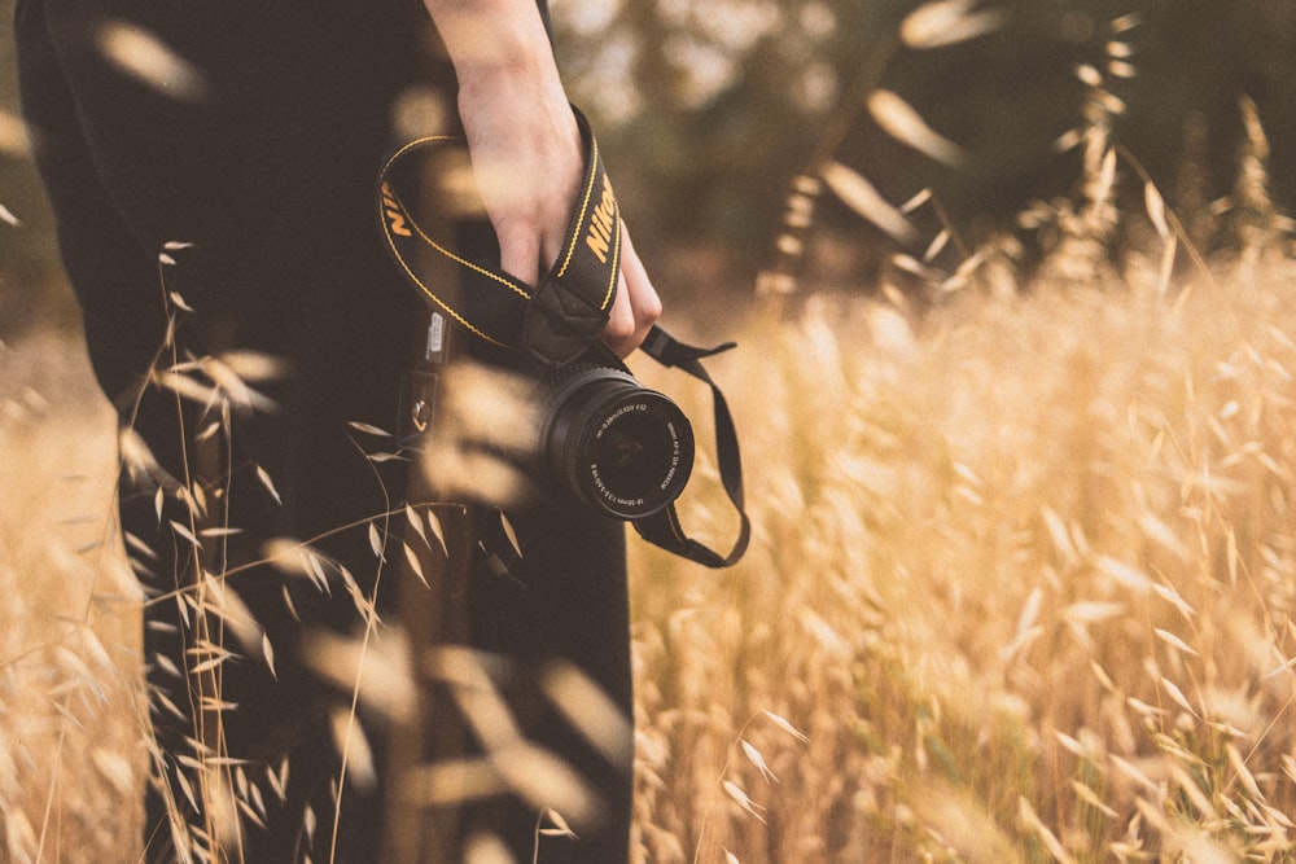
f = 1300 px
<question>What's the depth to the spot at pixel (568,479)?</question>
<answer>58.4 cm.</answer>
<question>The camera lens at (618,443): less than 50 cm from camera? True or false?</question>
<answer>False.</answer>
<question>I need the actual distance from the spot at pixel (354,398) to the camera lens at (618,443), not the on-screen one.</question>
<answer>13.2 cm.</answer>
